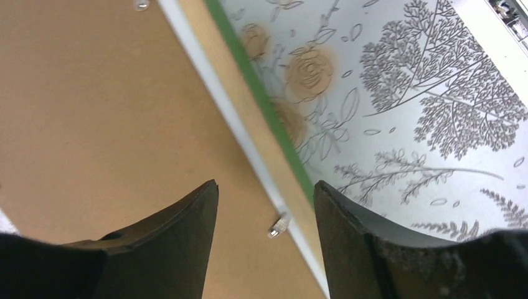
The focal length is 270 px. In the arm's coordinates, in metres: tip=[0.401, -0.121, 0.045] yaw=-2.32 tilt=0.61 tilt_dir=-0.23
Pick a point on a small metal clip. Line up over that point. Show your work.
Small metal clip: at (279, 227)
Spot straight below the gripper: (281, 164)
Offset right in the image ≈ -0.001 m
Offset up in the image ≈ -0.053 m
Image right, in the arm's axes = (cos(yaw), sin(yaw)) = (cos(-2.32), sin(-2.32)) = (-0.681, -0.732)
Image up, in the arm's axes = (-sin(yaw), cos(yaw)) = (0.732, -0.681)
Move = offset right · image right + offset up · image up = -0.001 · (-0.681, -0.732) + (-0.053) · (0.732, -0.681) = (-0.038, 0.037) m
Target = tip + move = (0.401, -0.121) + (-0.038, 0.037) = (0.363, -0.084) m
Length of the move = √((-0.038)² + 0.037²) = 0.053 m
Lined up before moving (within 0.02 m)? 0.053 ≥ 0.02, so no
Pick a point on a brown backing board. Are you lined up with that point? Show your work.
Brown backing board: at (116, 137)
Spot straight below the gripper: (281, 164)
Offset right in the image ≈ -0.134 m
Offset up in the image ≈ 0.008 m
Image right, in the arm's axes = (cos(yaw), sin(yaw)) = (cos(-2.32), sin(-2.32)) = (-0.681, -0.732)
Image up, in the arm's axes = (-sin(yaw), cos(yaw)) = (0.732, -0.681)
Move = offset right · image right + offset up · image up = -0.134 · (-0.681, -0.732) + 0.008 · (0.732, -0.681) = (0.097, 0.093) m
Target = tip + move = (0.401, -0.121) + (0.097, 0.093) = (0.498, -0.028) m
Length of the move = √(0.097² + 0.093²) = 0.134 m
Lined up (within 0.02 m)? 0.134 ≥ 0.02, so no
